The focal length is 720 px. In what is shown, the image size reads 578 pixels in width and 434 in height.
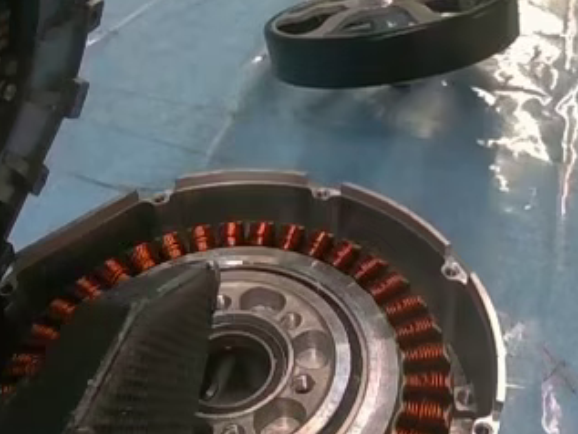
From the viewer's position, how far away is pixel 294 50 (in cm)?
21.5

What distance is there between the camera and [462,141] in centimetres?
21.3

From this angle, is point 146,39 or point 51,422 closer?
point 51,422

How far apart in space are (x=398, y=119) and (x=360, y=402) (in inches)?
4.86

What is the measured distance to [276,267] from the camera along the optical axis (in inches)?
5.61

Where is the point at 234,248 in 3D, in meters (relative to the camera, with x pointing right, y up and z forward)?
(-0.010, -0.007, 0.148)

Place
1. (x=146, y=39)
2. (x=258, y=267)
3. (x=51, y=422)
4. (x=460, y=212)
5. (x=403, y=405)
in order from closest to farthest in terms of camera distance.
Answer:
(x=51, y=422) → (x=403, y=405) → (x=258, y=267) → (x=460, y=212) → (x=146, y=39)

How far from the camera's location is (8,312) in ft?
0.447

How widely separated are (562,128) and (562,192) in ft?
0.109

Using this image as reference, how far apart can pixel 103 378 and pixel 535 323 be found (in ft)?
0.378

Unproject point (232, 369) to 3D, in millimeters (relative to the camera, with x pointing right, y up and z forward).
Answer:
(-10, -27, 130)

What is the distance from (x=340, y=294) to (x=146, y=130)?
116 mm

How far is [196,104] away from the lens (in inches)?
9.42

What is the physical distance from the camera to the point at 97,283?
0.146m

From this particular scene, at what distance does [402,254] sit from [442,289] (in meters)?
0.012

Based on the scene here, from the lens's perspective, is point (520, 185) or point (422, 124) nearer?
point (520, 185)

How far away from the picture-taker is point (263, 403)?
4.72 inches

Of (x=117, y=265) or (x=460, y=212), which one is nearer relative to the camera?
(x=117, y=265)

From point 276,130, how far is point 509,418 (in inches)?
4.63

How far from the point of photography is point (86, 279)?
145 mm

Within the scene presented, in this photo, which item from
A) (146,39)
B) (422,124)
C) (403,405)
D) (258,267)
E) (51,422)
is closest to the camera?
(51,422)

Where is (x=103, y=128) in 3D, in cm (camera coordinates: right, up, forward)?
(-5.7, 2.7, 23.2)

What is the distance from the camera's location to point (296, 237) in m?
0.149
